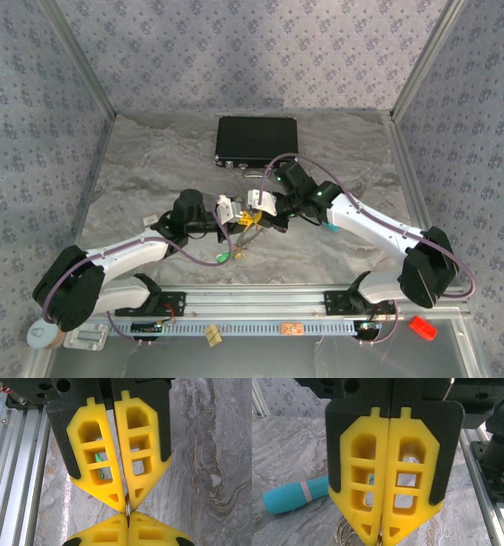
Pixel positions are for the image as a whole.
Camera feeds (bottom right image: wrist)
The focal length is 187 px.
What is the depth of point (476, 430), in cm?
51.3
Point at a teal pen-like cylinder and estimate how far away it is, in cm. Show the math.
Location: (295, 496)
Edge pixels: (294, 482), (300, 506)
Apparent size = √((300 - 294)² + (506 - 482)²) = 25 px
Physical size ≈ 4.1 cm
Distance from the camera = focal length · physical size / apparent size = 187 · 4.1 / 25 = 30.7 cm
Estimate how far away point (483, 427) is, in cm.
52.5
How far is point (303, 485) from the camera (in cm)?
31.1
